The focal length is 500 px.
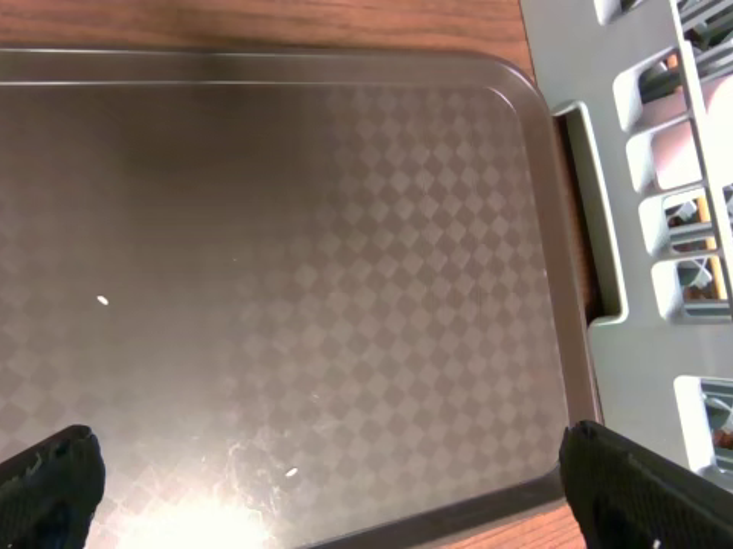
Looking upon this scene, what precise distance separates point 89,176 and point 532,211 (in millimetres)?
282

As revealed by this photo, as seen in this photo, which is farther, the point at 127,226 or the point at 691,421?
the point at 691,421

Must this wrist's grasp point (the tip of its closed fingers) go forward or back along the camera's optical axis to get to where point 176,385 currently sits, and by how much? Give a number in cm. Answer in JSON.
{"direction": "forward", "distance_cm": 16.3}

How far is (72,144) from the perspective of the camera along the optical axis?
0.820 ft

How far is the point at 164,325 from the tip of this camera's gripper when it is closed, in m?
0.19

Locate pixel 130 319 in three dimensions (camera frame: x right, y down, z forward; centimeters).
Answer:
(-12.5, 2.4, 25.3)

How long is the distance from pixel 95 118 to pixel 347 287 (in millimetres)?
169

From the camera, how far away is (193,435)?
0.26 metres

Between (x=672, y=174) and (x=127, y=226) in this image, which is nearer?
(x=127, y=226)

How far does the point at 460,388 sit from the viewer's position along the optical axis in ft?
1.06

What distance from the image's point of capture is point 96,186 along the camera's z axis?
25.3 cm

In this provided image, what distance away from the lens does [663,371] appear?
314 mm

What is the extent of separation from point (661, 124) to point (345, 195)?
184 mm

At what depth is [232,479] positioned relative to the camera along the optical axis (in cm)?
26.4

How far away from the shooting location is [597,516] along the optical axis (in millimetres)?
89

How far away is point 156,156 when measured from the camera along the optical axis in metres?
0.27

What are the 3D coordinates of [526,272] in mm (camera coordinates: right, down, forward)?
(109, -2, 350)

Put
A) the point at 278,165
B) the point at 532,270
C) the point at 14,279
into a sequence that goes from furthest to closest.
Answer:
the point at 532,270, the point at 278,165, the point at 14,279

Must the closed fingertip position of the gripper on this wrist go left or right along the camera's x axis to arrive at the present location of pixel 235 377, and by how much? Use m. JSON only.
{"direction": "left", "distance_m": 0.064}

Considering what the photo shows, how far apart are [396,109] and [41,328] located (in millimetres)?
243

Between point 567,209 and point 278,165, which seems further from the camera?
point 567,209

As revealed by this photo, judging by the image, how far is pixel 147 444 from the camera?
0.25m

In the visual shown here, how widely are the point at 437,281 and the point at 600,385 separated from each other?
14.1 cm

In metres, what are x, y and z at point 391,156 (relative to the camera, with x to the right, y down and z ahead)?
(0.015, -0.076, 0.319)

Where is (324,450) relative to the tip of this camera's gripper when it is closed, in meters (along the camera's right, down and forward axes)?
(-0.016, 0.068, 0.190)

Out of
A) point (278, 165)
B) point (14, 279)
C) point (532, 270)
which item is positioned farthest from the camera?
point (532, 270)

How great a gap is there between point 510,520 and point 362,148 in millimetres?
255
